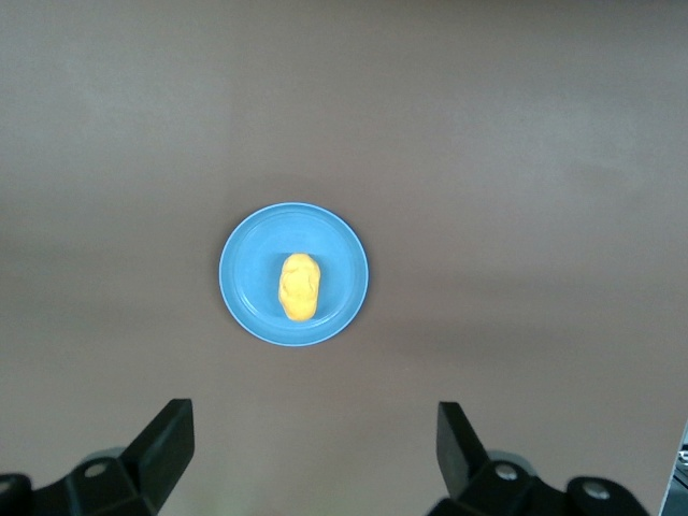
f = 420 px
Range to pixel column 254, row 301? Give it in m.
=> 0.572
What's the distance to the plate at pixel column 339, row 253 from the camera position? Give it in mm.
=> 570
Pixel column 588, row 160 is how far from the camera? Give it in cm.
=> 56.9
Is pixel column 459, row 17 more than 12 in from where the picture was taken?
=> Yes.
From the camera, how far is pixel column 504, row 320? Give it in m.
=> 0.603
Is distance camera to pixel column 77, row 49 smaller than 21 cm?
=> No.
